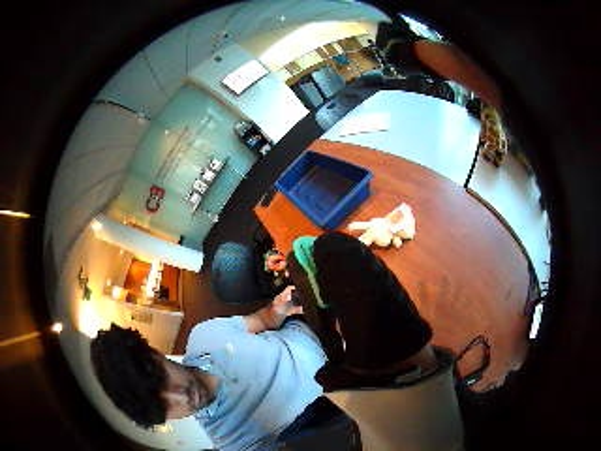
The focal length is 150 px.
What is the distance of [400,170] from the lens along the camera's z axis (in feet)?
1.252

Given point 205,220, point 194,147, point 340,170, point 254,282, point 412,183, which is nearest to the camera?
point 412,183

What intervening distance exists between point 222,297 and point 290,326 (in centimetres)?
37.1

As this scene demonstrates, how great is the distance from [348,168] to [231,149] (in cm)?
285.6

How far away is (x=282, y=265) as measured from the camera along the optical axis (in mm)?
768

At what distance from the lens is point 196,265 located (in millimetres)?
2455

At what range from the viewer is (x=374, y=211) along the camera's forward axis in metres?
0.413

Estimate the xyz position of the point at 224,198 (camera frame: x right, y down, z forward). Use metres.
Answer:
(-1.634, -1.268, 2.710)

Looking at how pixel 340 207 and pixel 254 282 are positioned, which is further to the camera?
pixel 254 282

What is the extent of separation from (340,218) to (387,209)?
0.155 meters

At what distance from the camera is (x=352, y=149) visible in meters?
0.527

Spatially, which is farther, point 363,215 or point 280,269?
point 280,269

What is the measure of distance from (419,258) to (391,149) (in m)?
0.447

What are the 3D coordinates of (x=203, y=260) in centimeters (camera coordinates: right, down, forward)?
(-201.8, 6.8, 262.8)

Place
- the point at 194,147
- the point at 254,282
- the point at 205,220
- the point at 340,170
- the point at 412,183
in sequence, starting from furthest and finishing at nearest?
1. the point at 205,220
2. the point at 194,147
3. the point at 254,282
4. the point at 340,170
5. the point at 412,183

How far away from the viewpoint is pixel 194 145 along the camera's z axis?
5.681 ft

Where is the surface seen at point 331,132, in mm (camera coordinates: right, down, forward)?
(184, -729, 648)

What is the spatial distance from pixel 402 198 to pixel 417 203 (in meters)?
0.051

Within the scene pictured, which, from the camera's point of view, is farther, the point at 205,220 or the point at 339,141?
the point at 205,220

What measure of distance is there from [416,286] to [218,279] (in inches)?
34.08

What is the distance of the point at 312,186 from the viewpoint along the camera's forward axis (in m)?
0.585

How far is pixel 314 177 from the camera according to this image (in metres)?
0.596

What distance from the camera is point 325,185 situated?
54.9 centimetres
